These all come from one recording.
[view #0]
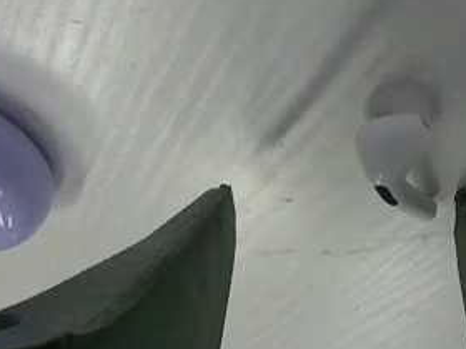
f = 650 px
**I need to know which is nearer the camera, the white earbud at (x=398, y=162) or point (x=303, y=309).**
white earbud at (x=398, y=162)

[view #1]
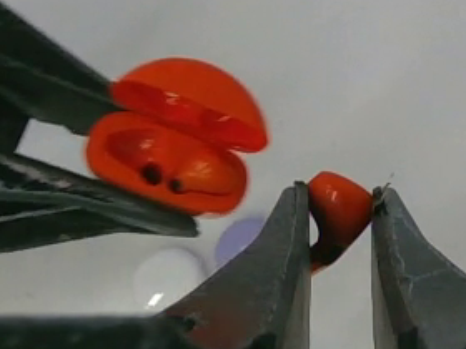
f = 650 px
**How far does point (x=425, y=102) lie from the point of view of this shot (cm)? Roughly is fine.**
48

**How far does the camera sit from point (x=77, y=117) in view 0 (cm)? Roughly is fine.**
17

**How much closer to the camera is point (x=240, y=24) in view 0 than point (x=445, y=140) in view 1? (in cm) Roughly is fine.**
34

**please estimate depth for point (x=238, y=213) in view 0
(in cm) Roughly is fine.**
18

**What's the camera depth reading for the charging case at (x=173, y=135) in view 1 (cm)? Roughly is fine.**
20

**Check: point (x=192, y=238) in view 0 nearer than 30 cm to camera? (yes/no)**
Yes

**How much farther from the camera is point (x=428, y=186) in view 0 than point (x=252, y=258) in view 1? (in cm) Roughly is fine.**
4

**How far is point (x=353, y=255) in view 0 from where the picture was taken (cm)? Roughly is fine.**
17

